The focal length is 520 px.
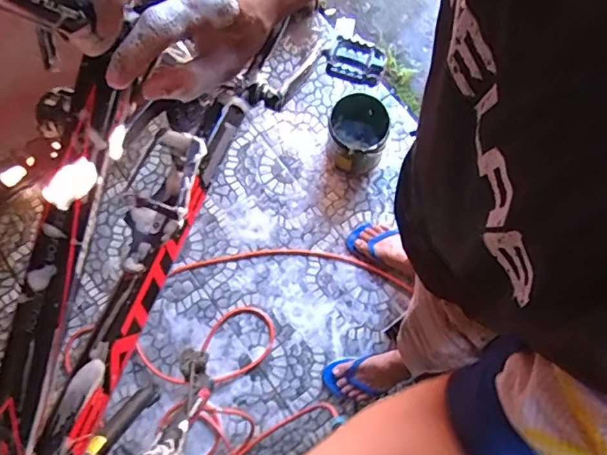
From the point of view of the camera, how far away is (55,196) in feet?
1.267

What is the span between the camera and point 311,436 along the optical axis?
137.5 cm

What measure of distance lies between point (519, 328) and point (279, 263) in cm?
120.5

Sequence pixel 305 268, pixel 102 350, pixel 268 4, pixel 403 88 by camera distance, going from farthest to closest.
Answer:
pixel 403 88 > pixel 305 268 > pixel 102 350 > pixel 268 4

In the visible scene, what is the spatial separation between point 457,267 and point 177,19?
0.280 metres

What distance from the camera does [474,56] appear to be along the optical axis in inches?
12.18

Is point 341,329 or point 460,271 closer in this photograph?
point 460,271

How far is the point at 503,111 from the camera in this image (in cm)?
28.9

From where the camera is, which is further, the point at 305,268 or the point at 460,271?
the point at 305,268

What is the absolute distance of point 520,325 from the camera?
0.302 m

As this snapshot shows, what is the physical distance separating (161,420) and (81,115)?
1164 mm

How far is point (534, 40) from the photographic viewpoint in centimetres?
24.8

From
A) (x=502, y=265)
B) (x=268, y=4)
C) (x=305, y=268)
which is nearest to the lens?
(x=502, y=265)

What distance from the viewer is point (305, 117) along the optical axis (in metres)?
1.601

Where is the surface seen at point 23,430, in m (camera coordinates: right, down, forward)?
(-0.222, 0.161, 0.410)

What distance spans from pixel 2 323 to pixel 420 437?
1.442 meters

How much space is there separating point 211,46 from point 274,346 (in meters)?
1.160

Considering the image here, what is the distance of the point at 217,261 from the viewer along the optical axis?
1493 millimetres

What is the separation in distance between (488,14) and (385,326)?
4.031 feet

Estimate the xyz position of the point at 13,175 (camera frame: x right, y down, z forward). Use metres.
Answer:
(-0.833, -0.149, 1.482)

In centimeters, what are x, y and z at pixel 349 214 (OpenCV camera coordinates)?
(13.7, -3.9, 152.7)

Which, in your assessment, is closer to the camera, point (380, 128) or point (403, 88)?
point (380, 128)

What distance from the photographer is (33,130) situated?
1435 millimetres
